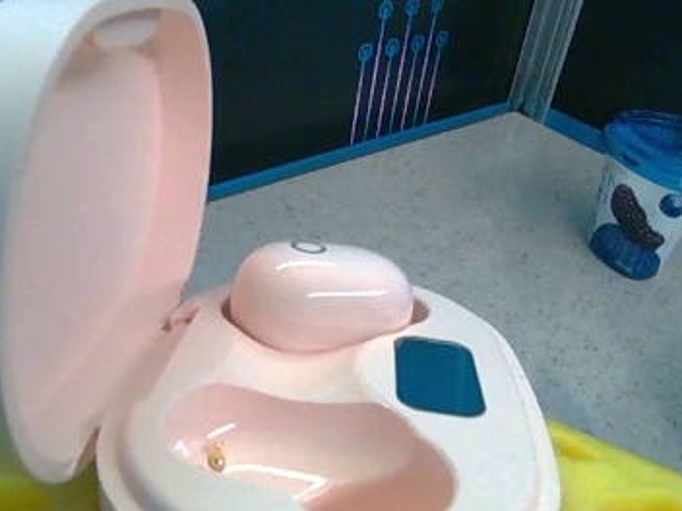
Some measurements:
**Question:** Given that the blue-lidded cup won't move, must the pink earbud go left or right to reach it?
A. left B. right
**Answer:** B

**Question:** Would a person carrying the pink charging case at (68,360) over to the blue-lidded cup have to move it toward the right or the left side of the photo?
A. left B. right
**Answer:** B

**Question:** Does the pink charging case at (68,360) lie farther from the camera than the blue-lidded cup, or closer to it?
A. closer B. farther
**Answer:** A

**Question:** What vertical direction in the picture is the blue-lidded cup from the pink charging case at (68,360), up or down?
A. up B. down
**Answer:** A

